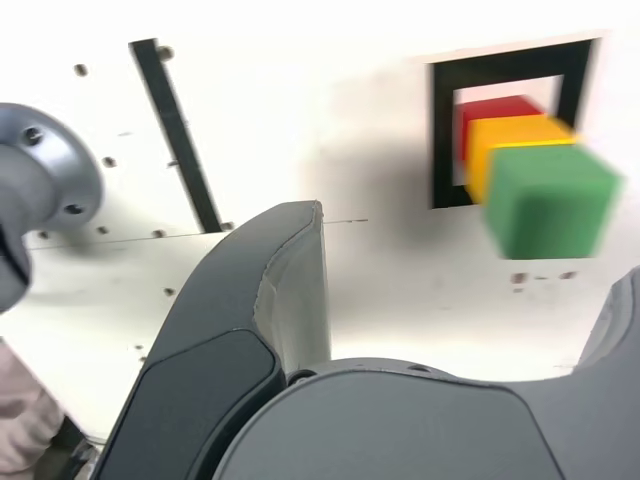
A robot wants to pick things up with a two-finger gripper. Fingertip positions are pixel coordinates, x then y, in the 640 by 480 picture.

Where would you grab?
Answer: [[445, 203], [628, 179]]

